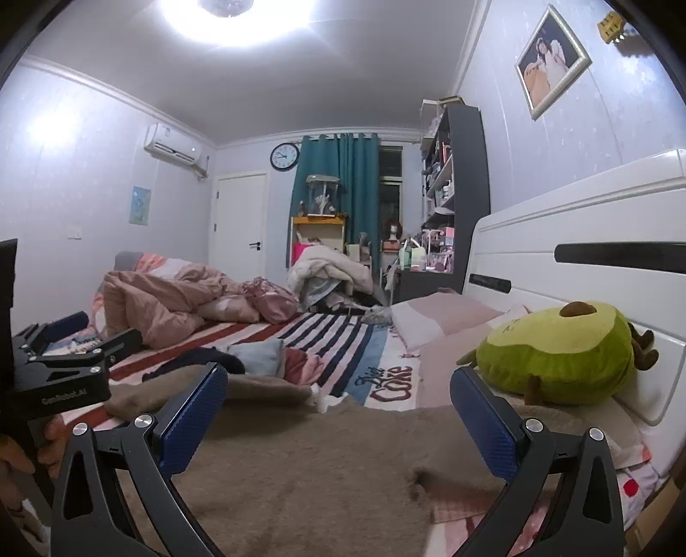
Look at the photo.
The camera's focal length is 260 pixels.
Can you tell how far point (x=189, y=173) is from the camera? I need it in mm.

2902 mm.

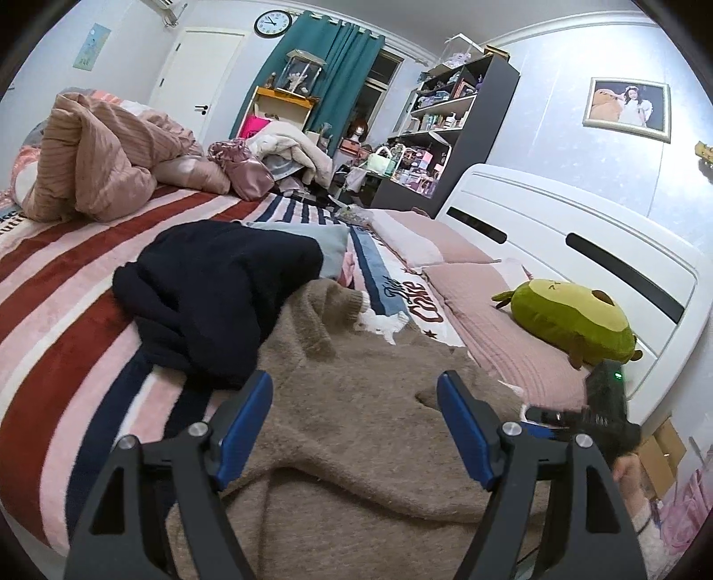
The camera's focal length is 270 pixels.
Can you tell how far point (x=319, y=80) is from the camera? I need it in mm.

2117 mm.

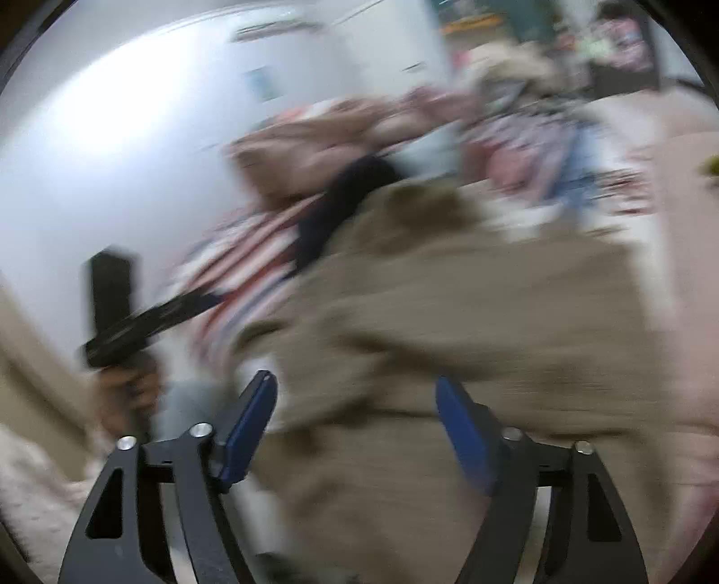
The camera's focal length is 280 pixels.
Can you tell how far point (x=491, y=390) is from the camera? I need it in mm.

175 mm.

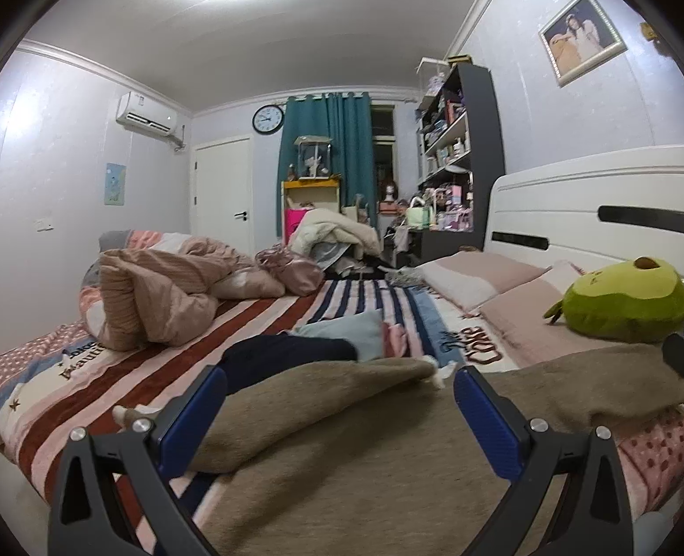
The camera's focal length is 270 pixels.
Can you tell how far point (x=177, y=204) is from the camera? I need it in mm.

2917 mm.

